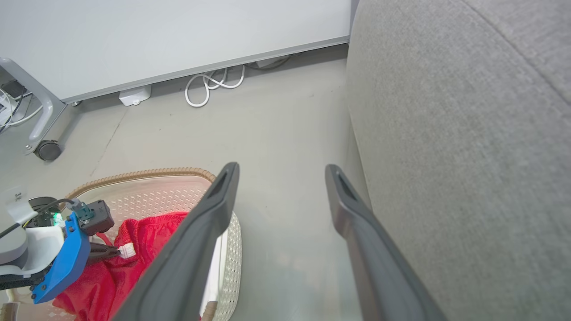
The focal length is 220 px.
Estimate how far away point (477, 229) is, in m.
0.105
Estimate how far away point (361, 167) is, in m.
0.449
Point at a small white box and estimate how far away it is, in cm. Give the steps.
Location: (133, 95)
Endpoints: (120, 99), (150, 93)
Size in pixels = sqrt((150 - 120)^2 + (99 - 93)^2) = 31 px
Real size: about 9.6 cm
Distance = focal length * real size / size in pixels = 220 * 9.6 / 31 = 68.1 cm
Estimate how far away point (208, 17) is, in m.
0.513
